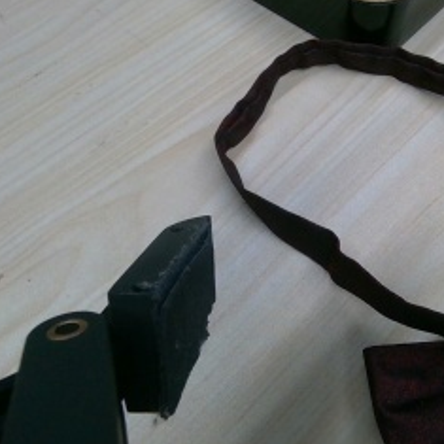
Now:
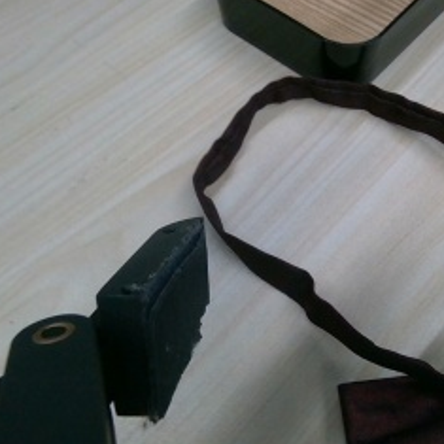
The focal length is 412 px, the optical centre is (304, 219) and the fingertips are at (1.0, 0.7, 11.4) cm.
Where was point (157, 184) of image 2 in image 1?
[179, 146]
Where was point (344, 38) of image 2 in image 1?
out of view
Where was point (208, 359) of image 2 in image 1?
[228, 321]
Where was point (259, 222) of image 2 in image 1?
[282, 184]
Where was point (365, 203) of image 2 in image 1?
[392, 167]
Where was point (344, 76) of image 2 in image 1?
[371, 40]
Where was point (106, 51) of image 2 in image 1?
[129, 20]
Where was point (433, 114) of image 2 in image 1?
out of view
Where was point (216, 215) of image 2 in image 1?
[238, 177]
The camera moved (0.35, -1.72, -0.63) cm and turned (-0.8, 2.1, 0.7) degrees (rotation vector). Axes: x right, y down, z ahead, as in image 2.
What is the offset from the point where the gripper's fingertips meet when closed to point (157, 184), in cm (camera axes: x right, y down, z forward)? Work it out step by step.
Same point in image 1: (179, 146)
Lens distortion: small
Without the rotation = (179, 146) rotated by (0.8, -2.1, -0.7) degrees = (161, 141)
Disparity in y = 141 - 184 = -43 px
Pixels from centre = 141 - 219 = -78 px
Depth = (focal length * move down - pixels from centre * move ahead) / disparity = (412 * (-1.72) - (-78) * (-0.63)) / (-43) = (-708.64 - 49.14) / (-43) = -757.78 / (-43) = 17.6 cm
Right of the camera = (x - centre x) * depth / focal length = (157 - 304) * 17.6 / 412 = -6.3 cm
Down from the camera = (y - centre y) * depth / focal length = (184 - 219) * 17.6 / 412 = -1.5 cm
From the fingertips = (right, down, depth) - fingertips = (-6.3, -1.5, 17.6) - (1.0, 0.7, 11.4) = (-7.3, -2.2, 6.2) cm
If I closed now, would that point be between the fingertips? no
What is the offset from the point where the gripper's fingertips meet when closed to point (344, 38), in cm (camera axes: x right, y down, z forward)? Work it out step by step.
Same point in image 1: out of view, so can't triangulate
Estimated depth ~ 20.6 cm
Right of the camera = (x - centre x) * depth / focal length = (344 - 304) * 20.6 / 412 = 2.0 cm
Down from the camera = (y - centre y) * depth / focal length = (38 - 219) * 20.6 / 412 = -9.1 cm
From the fingertips = (right, down, depth) - fingertips = (2.0, -9.1, 20.6) - (1.0, 0.7, 11.4) = (1.0, -9.8, 9.2) cm
If I closed now, would that point be between the fingertips? no
